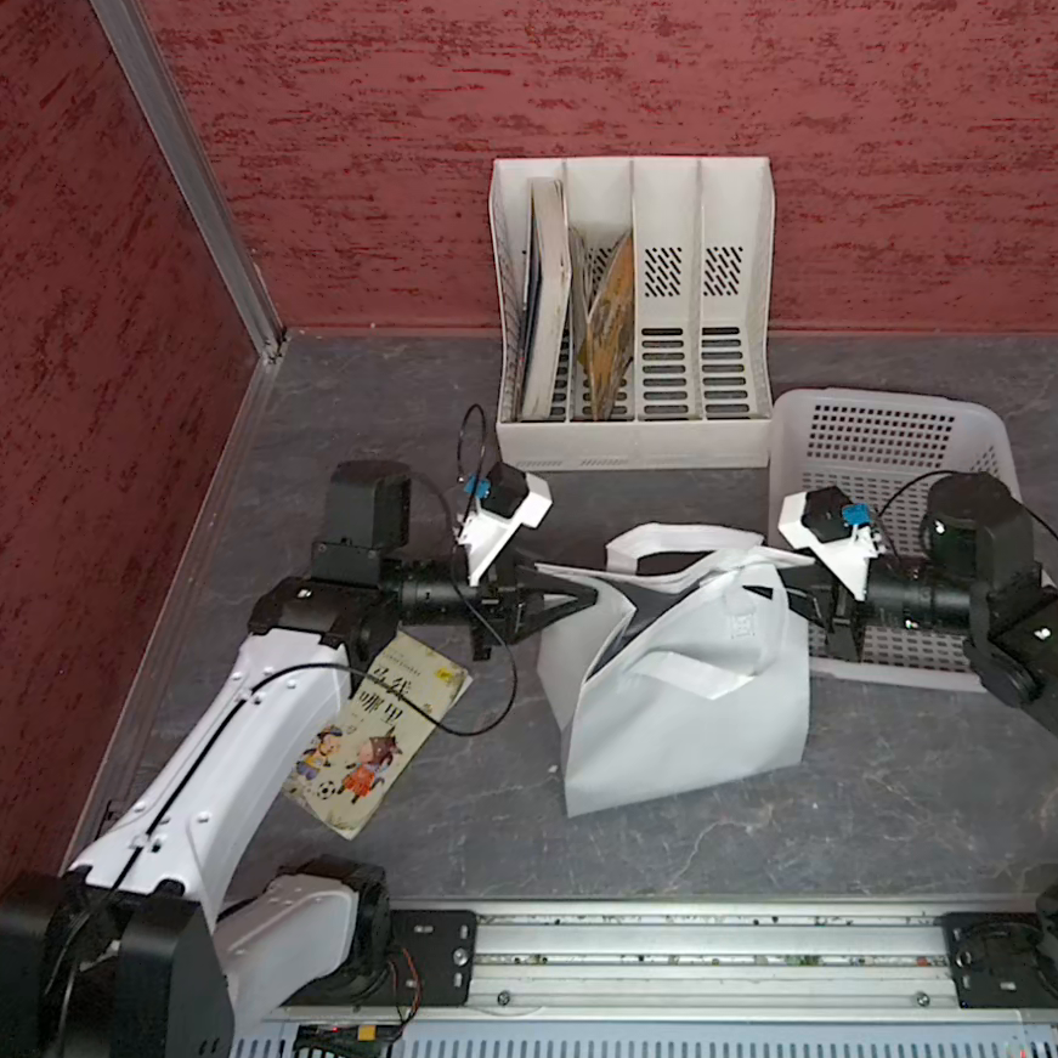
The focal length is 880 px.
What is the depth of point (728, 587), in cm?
73.1
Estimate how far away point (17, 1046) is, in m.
0.399
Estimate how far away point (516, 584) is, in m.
0.676
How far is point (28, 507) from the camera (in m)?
0.795
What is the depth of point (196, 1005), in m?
0.410
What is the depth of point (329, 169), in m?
1.068
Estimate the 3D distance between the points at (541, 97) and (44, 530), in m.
0.661
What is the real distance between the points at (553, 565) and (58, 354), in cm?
53.8
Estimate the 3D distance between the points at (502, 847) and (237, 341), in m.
0.762
